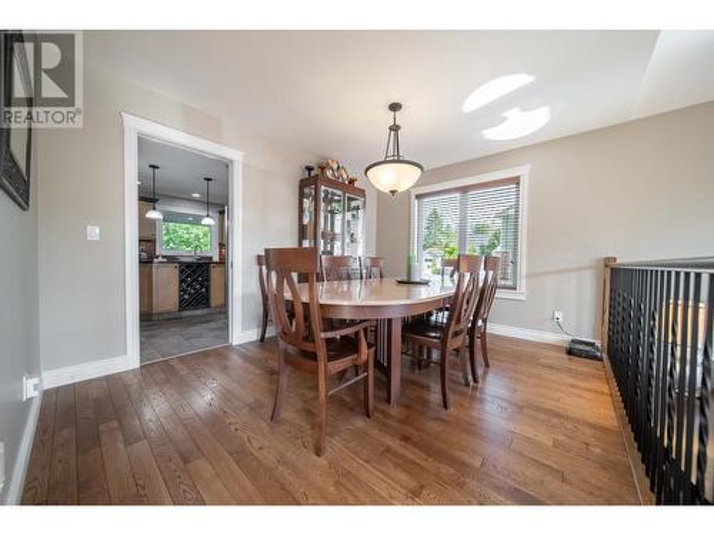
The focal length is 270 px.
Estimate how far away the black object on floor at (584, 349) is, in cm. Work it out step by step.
Edges: (566, 347), (602, 354)
Physical span ≈ 36.0 cm
Apparent span = sqrt((602 - 566)^2 + (354 - 347)^2) = 37 px
Distance = focal length * physical span / apparent span = 270 * 36.0 / 37 = 262.7 cm
